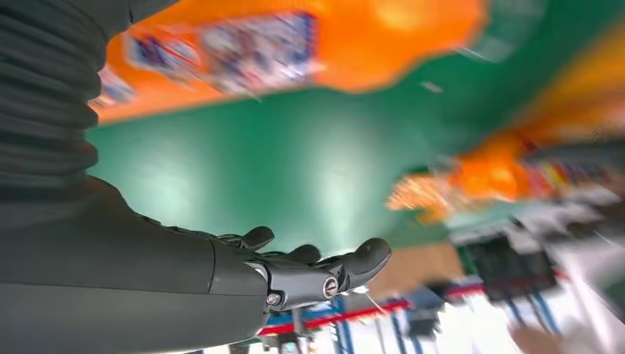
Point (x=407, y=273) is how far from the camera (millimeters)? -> 721
